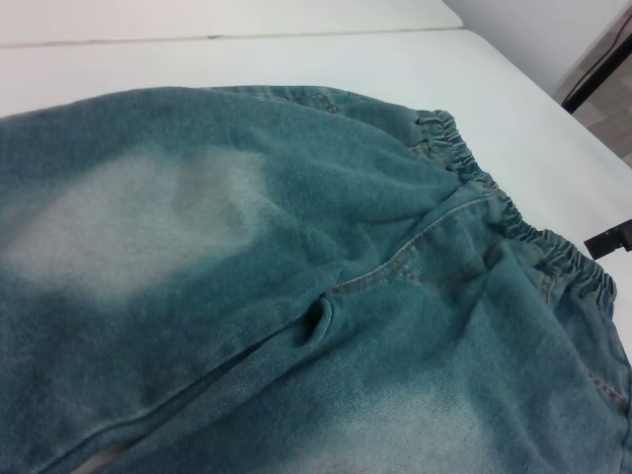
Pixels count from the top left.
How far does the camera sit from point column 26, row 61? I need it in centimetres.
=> 37.8 centimetres.
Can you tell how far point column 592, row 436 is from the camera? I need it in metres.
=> 0.377 metres.
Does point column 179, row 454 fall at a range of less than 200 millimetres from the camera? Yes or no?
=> No.
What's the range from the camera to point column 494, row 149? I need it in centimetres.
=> 61.3 centimetres.
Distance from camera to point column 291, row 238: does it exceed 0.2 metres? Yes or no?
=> Yes.
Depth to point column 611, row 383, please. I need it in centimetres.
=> 42.1 centimetres.
